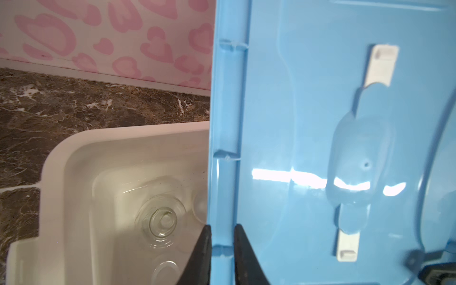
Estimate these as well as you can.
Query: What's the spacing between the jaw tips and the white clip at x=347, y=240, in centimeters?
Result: 10.7 centimeters
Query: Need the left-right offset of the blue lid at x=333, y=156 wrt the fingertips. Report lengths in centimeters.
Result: right: 8.2 centimeters
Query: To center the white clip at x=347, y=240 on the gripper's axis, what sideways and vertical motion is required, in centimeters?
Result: right: 10.0 centimeters, down: 3.3 centimeters
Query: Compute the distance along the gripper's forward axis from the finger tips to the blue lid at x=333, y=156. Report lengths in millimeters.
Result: 37 millimeters
